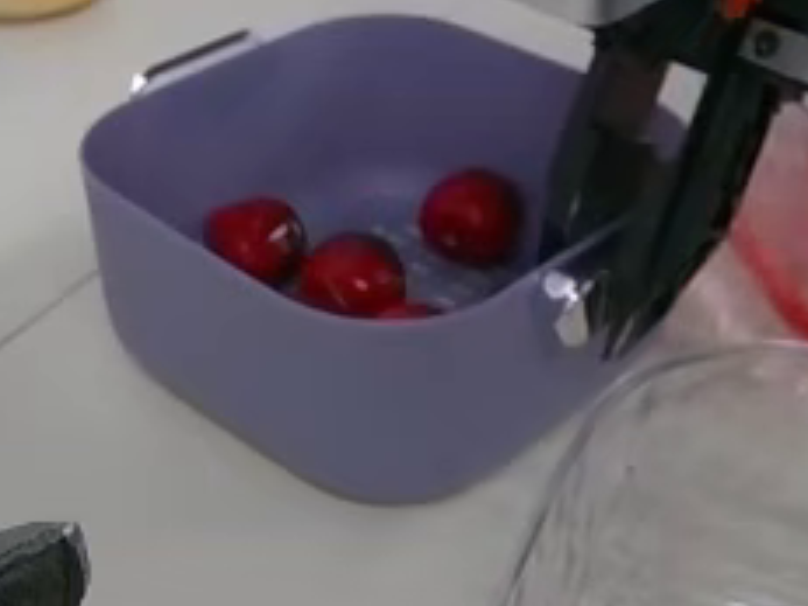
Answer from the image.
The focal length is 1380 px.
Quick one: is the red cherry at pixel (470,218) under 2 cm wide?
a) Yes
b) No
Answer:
b) No
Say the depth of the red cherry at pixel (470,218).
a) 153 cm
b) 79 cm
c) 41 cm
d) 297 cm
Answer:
c) 41 cm
